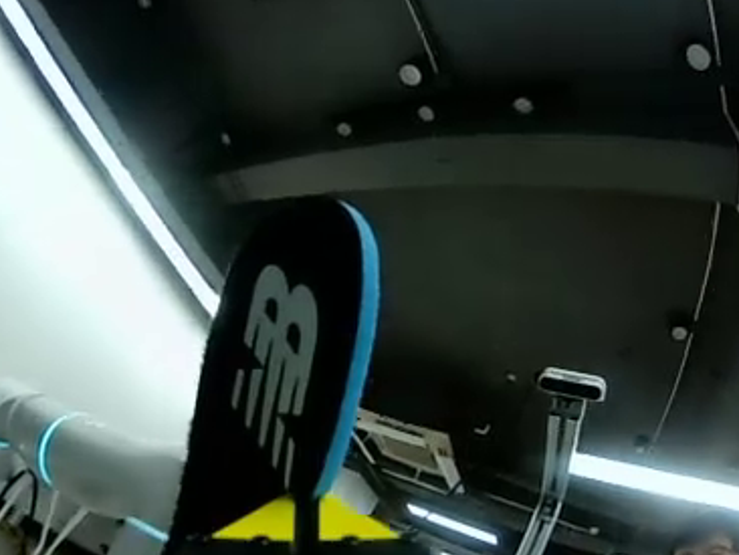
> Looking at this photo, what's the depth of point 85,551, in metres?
2.300
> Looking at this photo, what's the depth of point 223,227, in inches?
128.8
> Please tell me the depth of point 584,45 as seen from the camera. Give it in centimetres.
149.1
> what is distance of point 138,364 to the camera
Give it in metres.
2.945
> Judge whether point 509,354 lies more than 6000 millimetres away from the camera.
no
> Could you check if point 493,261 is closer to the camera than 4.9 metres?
yes
